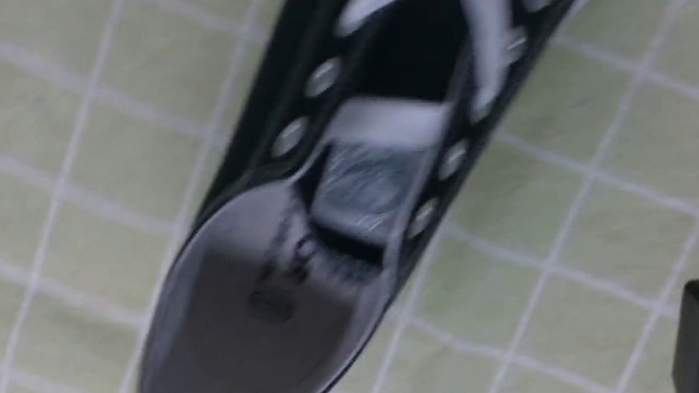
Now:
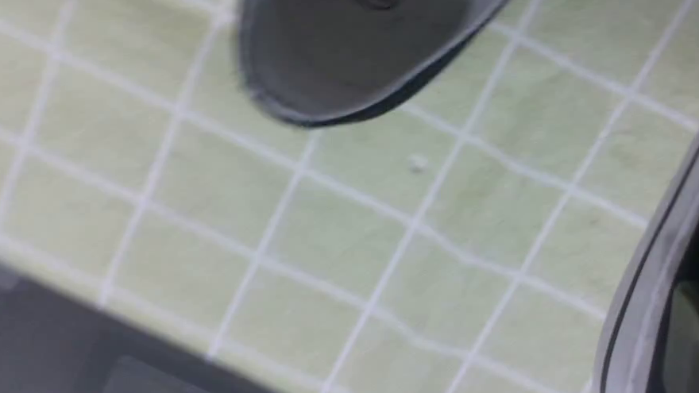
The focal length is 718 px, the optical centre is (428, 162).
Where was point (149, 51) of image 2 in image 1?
[87, 363]
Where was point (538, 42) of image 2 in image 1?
[423, 322]
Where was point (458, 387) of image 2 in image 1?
out of view
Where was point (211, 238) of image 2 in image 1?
out of view
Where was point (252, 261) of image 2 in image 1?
out of view
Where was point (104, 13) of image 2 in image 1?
[46, 336]
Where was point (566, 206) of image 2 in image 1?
out of view
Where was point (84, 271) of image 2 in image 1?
out of view
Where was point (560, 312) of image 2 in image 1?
out of view
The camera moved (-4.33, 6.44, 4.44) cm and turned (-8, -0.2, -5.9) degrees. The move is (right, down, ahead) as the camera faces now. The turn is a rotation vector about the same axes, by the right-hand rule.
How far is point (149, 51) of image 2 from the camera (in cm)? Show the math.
In image 1: (87, 363)
Lens distortion: small
Without the rotation = (87, 363) rotated by (8, 0.2, 5.9) degrees = (85, 224)
Disparity in y = 224 - 51 = 173 px
Pixels from centre = 224 - 162 = 62 px
Depth = (focal length * move down - pixels from centre * move ahead) / disparity = (718 * 6.44 - 62 * 4.44) / 173 = (4623.92 - 275.28) / 173 = 4348.64 / 173 = 25.1 cm
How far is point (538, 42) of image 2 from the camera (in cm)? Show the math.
In image 1: (423, 322)
Lens distortion: small
Without the rotation = (423, 322) rotated by (8, 0.2, 5.9) degrees = (415, 218)
Disparity in y = 218 - 42 = 176 px
Pixels from centre = 218 - 162 = 56 px
Depth = (focal length * move down - pixels from centre * move ahead) / disparity = (718 * 6.44 - 56 * 4.44) / 176 = (4623.92 - 248.64) / 176 = 4375.28 / 176 = 24.9 cm
